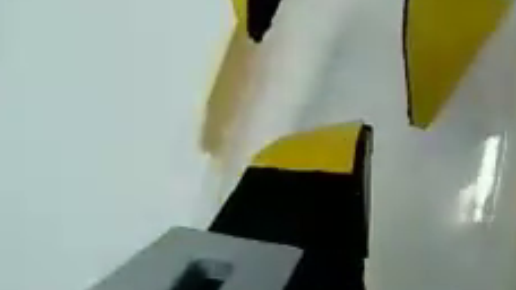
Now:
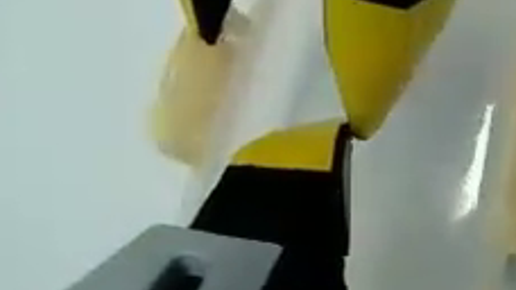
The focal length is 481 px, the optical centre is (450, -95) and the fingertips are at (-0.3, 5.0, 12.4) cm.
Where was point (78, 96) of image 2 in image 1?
[92, 90]
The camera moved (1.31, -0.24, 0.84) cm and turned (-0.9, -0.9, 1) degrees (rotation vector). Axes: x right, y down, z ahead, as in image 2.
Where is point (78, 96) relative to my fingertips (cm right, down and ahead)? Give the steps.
Same point in image 1: (92, 90)
Lens distortion: too large to triangulate
Depth by eye ≈ 21.9 cm
Right of the camera ≈ -23.8 cm
Down from the camera ≈ 12.2 cm
From the fingertips = (right, down, depth) − fingertips = (-23.8, 12.2, 21.9) − (-0.3, 5.0, 12.4) = (-23.5, 7.2, 9.5) cm
Would the fingertips close on that exact spot? no
